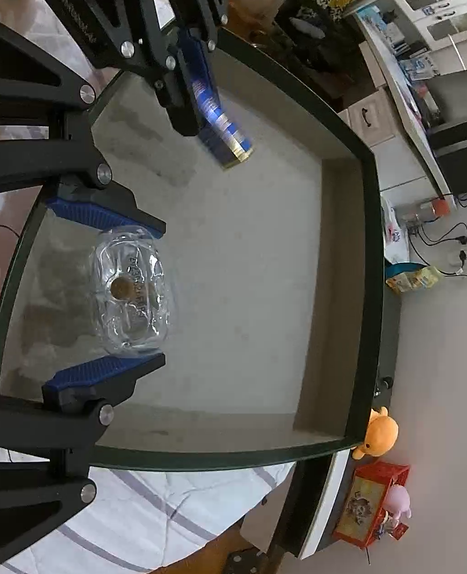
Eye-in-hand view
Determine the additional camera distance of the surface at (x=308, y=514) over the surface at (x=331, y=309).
Taking the surface at (x=331, y=309) as the reference, the surface at (x=308, y=514) is farther away by 45.8 cm.
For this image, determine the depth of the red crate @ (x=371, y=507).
The red crate @ (x=371, y=507) lies at roughly 65.4 cm from the camera.
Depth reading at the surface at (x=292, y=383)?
The camera sees the surface at (x=292, y=383) at a depth of 20.6 cm.
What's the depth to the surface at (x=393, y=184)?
The surface at (x=393, y=184) lies at roughly 94.4 cm from the camera.
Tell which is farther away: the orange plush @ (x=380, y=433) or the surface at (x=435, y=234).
Out of the orange plush @ (x=380, y=433) and the surface at (x=435, y=234), the one further from the camera is the surface at (x=435, y=234).
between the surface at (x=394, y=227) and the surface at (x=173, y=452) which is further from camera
Between the surface at (x=394, y=227) and the surface at (x=173, y=452), the more distant from the lens is the surface at (x=394, y=227).
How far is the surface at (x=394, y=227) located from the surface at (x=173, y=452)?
Measured in 3D, the distance from the surface at (x=394, y=227) to the surface at (x=173, y=452) is 117.7 cm.
